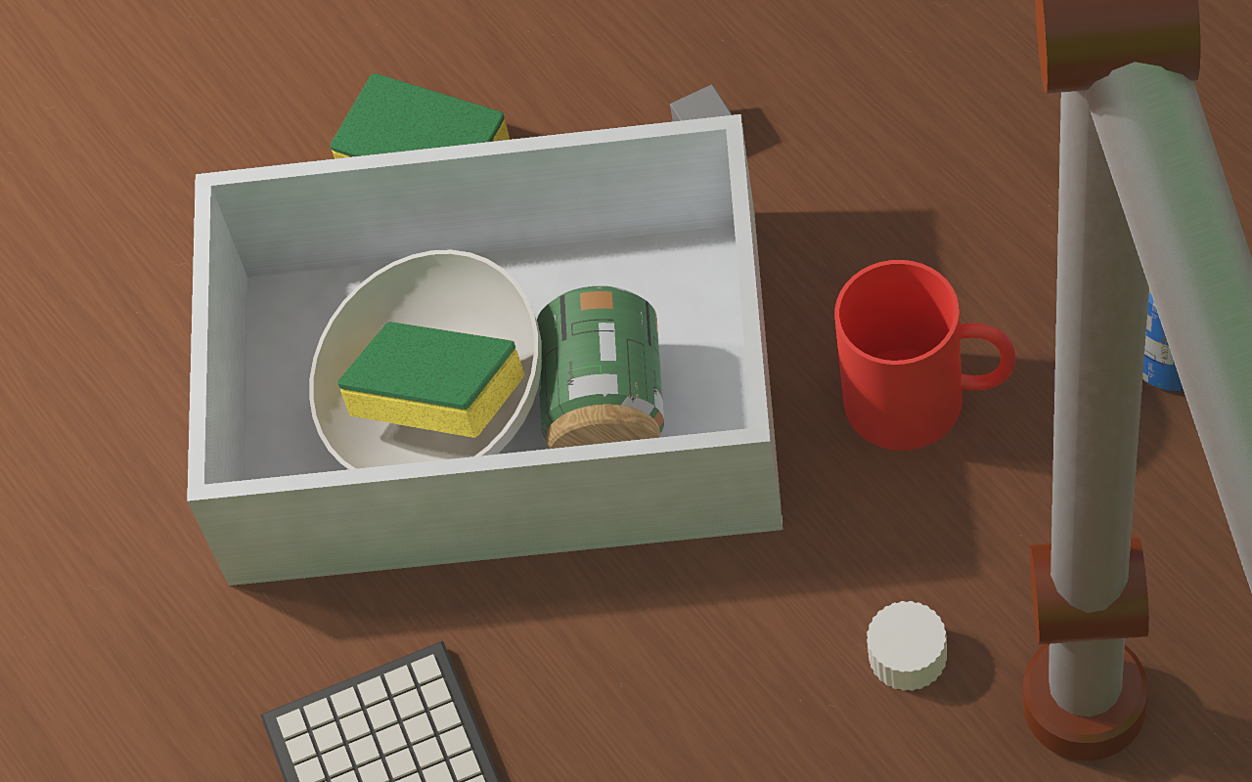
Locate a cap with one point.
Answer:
(907, 645)

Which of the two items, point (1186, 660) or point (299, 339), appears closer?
point (1186, 660)

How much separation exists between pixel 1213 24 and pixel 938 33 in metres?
0.200

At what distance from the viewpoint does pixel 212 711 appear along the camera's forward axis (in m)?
2.040

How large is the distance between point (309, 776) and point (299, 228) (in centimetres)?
40.7

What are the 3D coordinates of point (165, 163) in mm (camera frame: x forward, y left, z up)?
(2279, 343, 169)

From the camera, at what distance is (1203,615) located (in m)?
1.994

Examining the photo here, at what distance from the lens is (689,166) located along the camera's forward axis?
2125mm

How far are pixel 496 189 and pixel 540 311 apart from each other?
9.6 cm

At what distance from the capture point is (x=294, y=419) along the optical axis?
2147 millimetres

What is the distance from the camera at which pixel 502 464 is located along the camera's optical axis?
6.473ft

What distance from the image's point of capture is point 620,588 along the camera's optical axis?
2.052 meters

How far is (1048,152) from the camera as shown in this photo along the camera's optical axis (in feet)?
7.200

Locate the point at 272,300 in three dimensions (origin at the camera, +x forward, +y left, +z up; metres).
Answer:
(2.201, 0.254, 0.065)

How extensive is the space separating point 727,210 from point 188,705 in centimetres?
51.4

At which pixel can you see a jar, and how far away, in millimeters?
(600, 369), 2042 millimeters

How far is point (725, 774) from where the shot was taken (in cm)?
197.4

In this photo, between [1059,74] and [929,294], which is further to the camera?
[929,294]
